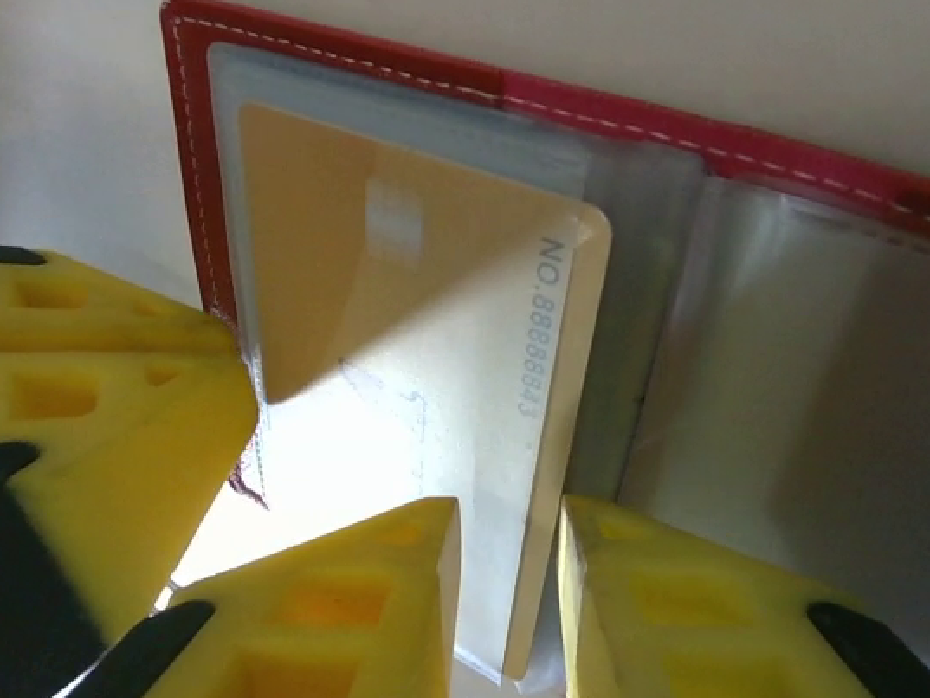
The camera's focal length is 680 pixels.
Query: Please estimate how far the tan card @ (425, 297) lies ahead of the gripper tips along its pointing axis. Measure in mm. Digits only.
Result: 7
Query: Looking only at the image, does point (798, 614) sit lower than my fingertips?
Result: yes
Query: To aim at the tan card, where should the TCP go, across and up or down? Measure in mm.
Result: left: 11 and up: 33
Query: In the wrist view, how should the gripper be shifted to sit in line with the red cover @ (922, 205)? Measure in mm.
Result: right: 37 and up: 52
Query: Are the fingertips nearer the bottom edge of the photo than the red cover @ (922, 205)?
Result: yes
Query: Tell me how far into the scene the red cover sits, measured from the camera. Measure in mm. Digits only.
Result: 61
